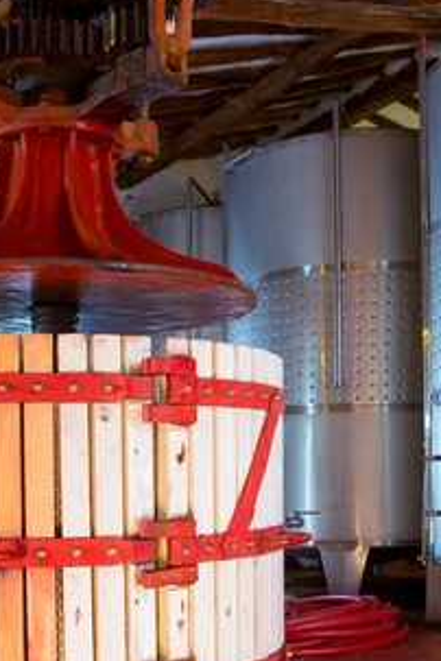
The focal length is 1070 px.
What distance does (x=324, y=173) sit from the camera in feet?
25.0

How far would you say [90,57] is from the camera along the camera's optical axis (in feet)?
9.95

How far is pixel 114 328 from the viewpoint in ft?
13.1

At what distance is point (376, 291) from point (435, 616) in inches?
86.2

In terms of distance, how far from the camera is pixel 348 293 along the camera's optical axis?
293 inches

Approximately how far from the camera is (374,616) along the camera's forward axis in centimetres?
581

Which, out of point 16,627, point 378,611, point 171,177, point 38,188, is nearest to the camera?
point 16,627

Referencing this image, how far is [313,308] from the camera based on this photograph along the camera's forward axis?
24.7ft

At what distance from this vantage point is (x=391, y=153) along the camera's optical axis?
752cm

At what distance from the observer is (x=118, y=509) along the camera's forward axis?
8.19 ft

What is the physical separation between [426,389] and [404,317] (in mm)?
927

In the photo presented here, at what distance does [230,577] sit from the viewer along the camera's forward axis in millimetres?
2701

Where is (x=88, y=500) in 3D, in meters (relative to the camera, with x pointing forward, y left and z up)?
(2.47, 0.30, -0.39)

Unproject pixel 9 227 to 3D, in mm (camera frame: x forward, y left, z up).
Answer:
(3195, 628, 306)

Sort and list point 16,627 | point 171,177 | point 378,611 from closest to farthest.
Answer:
point 16,627 → point 378,611 → point 171,177

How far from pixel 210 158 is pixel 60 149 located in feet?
27.1

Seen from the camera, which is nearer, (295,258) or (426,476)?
(426,476)

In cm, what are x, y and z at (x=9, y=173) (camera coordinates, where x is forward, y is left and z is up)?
(333, 65, 49)

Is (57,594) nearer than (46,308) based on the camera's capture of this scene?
Yes

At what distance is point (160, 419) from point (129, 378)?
4.9 inches

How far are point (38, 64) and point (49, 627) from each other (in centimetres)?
160

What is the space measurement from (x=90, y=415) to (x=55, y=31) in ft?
3.79

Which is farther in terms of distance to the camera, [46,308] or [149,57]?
[46,308]
